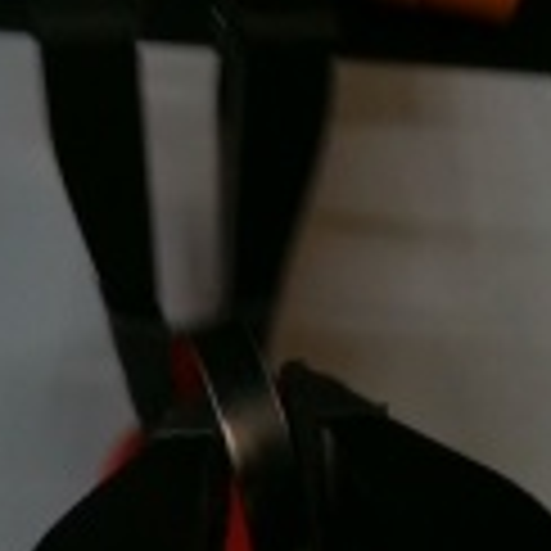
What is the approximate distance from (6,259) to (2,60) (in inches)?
3.09

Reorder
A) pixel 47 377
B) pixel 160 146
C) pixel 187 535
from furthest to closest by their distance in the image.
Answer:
pixel 160 146 → pixel 47 377 → pixel 187 535

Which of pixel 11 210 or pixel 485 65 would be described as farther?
pixel 485 65

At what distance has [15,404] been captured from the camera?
217 mm

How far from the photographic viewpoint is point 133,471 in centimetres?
10.1

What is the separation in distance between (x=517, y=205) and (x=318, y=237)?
7.9cm

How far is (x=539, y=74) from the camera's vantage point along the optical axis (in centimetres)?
31.0

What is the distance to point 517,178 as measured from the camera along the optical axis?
0.279 metres

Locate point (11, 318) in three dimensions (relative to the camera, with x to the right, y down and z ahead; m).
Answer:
(-0.088, 0.011, 0.231)

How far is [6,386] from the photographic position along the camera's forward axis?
0.720 feet

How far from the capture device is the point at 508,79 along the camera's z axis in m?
0.305

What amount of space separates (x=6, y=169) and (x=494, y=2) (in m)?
0.205

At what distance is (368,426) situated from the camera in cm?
11.2

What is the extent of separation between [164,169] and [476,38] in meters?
0.149

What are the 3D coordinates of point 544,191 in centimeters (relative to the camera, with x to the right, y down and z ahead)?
(10.4, -2.4, 27.8)

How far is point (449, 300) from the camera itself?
0.821 ft

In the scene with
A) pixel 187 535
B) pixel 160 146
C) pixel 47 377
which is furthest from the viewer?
pixel 160 146

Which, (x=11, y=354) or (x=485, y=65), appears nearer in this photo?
(x=11, y=354)

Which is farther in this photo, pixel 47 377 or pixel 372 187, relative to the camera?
pixel 372 187

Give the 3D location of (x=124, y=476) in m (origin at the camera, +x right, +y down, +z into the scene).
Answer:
(-0.022, 0.022, 0.100)

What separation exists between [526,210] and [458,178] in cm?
2.7

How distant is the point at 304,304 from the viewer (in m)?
0.244

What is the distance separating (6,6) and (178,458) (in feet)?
0.813
